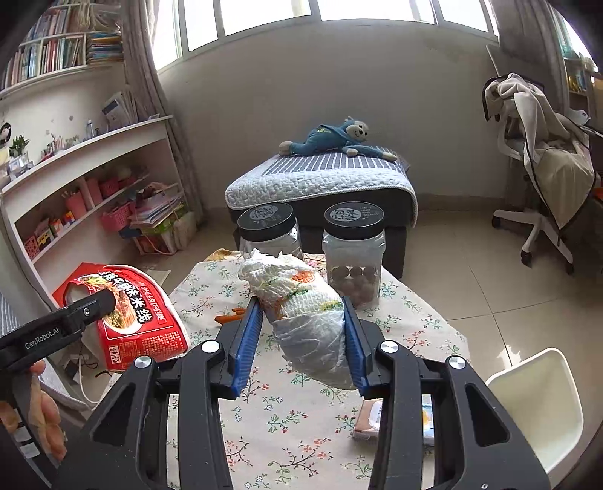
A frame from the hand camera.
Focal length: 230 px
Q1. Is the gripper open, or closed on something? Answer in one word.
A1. Closed

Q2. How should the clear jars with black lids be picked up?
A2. Firmly around the body, kept upright

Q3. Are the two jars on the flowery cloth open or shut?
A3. Shut, with black lids on

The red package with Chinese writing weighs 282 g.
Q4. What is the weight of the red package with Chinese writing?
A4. The red package weighs 282 g.

Q5. What distance separates the table at [286, 415] from the camera (millimetres)?
A5. 245 millimeters.

